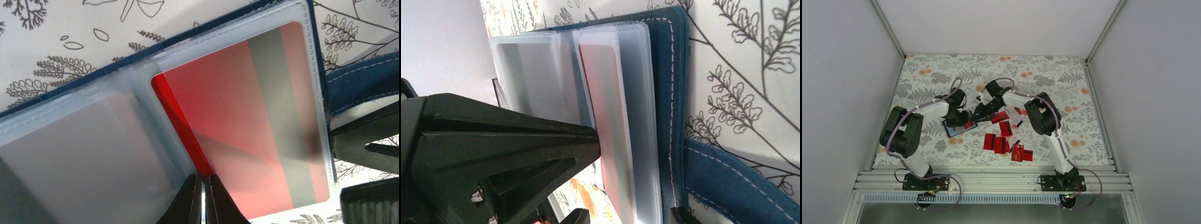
How far left or right of the fingertips is the card located at 611,110? Roughly is fine.
left by 1 cm
To aim the TCP right at the card located at 611,110, is that up or down in the image?
a. up
b. down
a. up
Is the card located at 611,110 still farther away than 5 cm along the line the tool tip is pointing?
a. No
b. Yes
a. No
